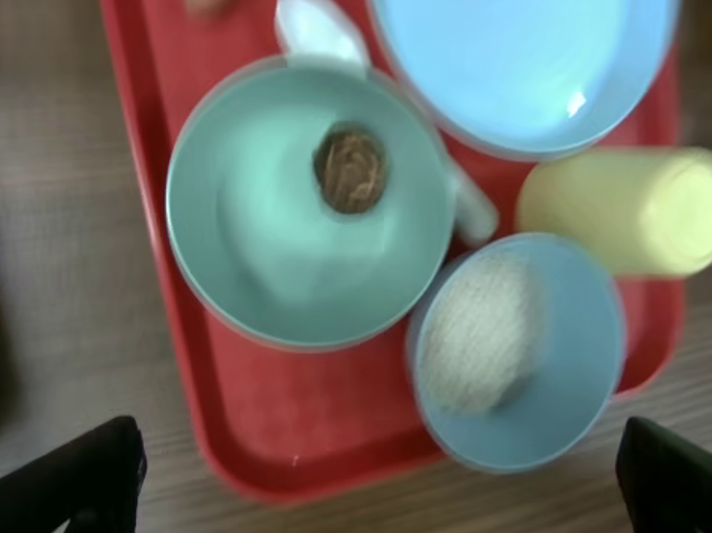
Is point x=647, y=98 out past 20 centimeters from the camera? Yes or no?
yes
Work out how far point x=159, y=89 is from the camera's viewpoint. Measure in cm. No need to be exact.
23 centimeters
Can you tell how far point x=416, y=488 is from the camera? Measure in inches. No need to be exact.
11 inches
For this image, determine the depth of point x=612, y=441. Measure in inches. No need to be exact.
13 inches
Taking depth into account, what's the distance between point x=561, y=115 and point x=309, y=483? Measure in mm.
247 millimeters
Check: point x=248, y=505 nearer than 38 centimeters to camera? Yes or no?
yes
